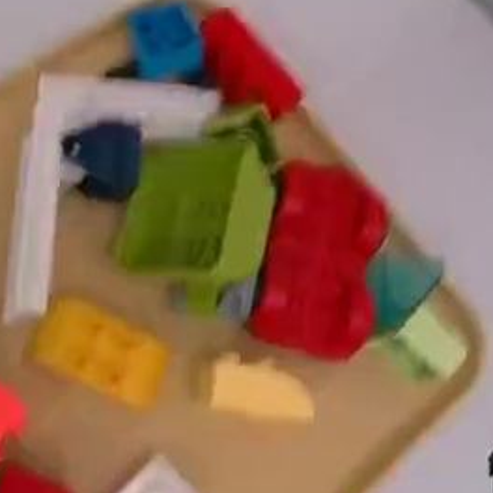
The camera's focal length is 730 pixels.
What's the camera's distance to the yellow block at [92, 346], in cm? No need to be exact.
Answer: The depth is 33 cm.
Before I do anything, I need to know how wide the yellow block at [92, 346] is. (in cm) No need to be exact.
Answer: Best guess: 3 cm.
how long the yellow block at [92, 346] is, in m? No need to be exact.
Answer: I'd guess 0.06 m.
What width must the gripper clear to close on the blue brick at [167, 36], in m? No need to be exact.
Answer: Just about 0.04 m.
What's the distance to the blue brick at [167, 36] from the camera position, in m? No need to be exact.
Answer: 0.38 m, roughly.
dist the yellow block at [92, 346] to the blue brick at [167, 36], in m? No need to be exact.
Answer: Estimated: 0.16 m.
